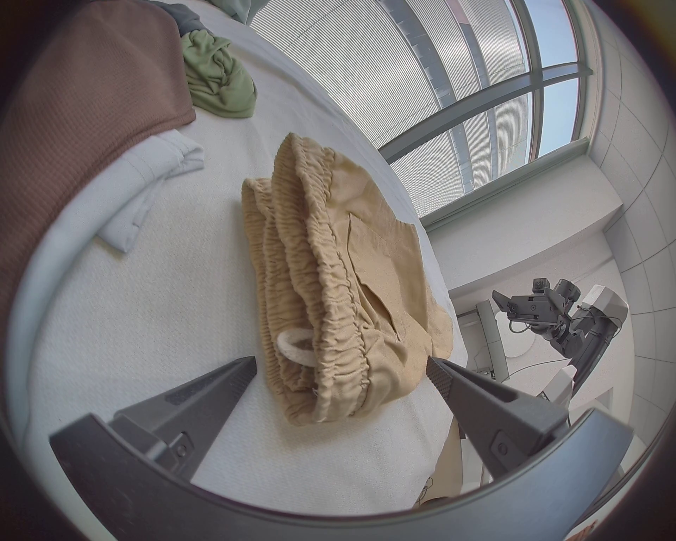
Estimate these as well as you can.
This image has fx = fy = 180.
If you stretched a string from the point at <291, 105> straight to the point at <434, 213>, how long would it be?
The point at <291, 105> and the point at <434, 213> sit about 199.4 cm from each other.
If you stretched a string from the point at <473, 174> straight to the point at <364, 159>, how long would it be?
The point at <473, 174> and the point at <364, 159> sit about 173.3 cm from each other.
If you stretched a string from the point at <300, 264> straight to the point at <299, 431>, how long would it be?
The point at <300, 264> and the point at <299, 431> sit about 9.5 cm from each other.
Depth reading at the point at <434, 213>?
The distance between the lens and the point at <434, 213> is 183.2 cm.
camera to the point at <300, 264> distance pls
As far as I can tell, the point at <300, 264> is 8.2 cm from the camera.
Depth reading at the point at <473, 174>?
The point at <473, 174> has a depth from the camera of 144.3 cm.
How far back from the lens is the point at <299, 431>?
From the lens, the point at <299, 431> is about 8.2 cm away.
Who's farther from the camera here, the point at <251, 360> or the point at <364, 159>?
Comparing the point at <364, 159> and the point at <251, 360>, the more distant object is the point at <364, 159>.
